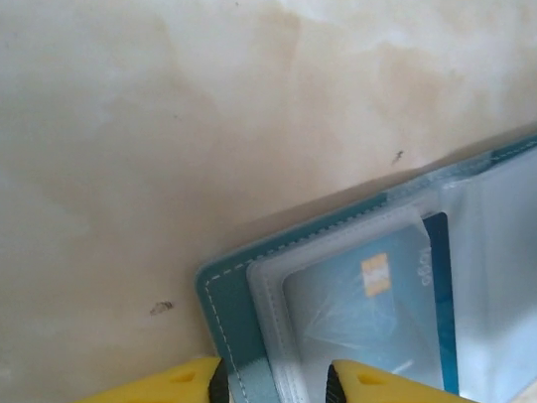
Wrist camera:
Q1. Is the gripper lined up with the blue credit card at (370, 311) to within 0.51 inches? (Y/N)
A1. N

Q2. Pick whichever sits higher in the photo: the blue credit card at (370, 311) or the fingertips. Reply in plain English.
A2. In the photo, the blue credit card at (370, 311) appears higher than the fingertips.

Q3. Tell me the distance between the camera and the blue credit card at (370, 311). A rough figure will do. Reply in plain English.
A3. Looks like 4 inches.

